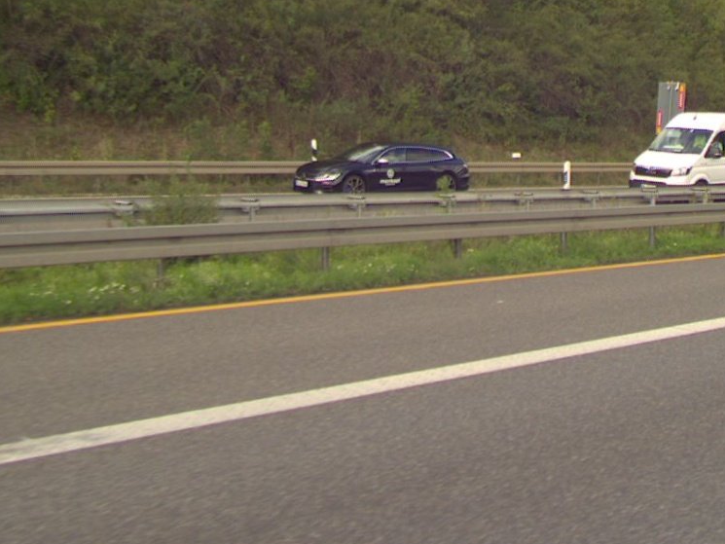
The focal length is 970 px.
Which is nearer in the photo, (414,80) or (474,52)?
(414,80)

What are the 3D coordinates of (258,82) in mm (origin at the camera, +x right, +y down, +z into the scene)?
(-3110, -5505, 29046)

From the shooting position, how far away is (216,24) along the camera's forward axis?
93.9 ft

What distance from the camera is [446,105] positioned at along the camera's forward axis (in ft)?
108

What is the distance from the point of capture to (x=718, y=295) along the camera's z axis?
9.82 metres

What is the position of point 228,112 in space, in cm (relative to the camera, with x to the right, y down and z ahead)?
(-391, -455, 2860)

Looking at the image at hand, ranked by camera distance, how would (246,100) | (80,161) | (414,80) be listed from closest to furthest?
(80,161) → (246,100) → (414,80)

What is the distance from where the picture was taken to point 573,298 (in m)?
9.78

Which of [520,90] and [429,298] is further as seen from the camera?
[520,90]

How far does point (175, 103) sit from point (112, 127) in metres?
1.80

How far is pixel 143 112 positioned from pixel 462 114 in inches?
457

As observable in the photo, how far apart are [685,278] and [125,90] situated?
18.9 metres

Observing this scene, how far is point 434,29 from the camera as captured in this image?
112ft

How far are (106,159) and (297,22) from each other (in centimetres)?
1024

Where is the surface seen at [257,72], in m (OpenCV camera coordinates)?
(-3.16, -5.84, 29.40)

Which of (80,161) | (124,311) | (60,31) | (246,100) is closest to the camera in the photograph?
(124,311)

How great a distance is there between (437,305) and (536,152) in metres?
26.1

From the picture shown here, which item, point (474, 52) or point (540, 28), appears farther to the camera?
point (540, 28)

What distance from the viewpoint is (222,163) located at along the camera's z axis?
2501cm

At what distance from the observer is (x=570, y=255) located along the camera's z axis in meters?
13.0

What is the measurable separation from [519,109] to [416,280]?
81.0 feet

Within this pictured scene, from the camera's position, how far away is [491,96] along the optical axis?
33.6 meters

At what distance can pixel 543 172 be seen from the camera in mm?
32589
